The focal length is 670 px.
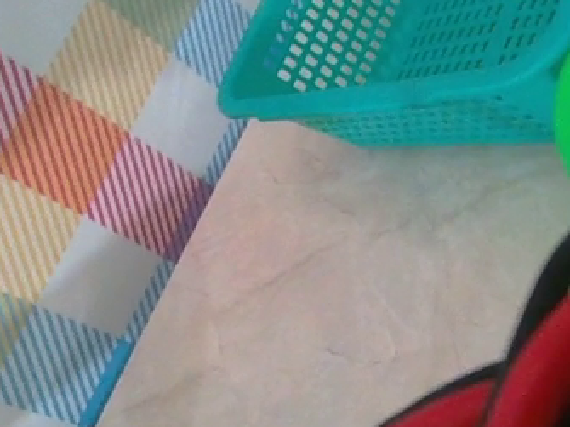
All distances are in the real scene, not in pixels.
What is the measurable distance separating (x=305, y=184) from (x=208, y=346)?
145 mm

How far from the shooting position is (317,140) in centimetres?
54.1

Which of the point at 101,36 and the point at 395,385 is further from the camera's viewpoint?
the point at 101,36

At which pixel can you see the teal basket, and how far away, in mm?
(444,16), 491 mm

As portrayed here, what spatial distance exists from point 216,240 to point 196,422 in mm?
161

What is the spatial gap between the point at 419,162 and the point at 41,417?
41.3 centimetres

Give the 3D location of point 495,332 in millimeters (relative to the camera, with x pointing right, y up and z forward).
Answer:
(110, -62, 339)

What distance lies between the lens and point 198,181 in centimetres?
68.5

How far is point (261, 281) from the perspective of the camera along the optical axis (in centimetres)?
50.9

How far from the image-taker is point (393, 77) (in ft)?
1.651

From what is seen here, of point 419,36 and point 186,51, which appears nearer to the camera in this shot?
point 419,36

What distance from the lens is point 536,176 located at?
366 mm

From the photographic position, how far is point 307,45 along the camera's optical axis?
48.2cm

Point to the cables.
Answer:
[516, 419]

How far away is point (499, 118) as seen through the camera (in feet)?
1.120

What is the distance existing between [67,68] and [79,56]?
0.015m

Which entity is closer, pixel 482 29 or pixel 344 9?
pixel 482 29

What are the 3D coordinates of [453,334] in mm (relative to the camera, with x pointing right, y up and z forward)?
(92, -66, 358)

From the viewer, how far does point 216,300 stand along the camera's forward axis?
1.772 feet
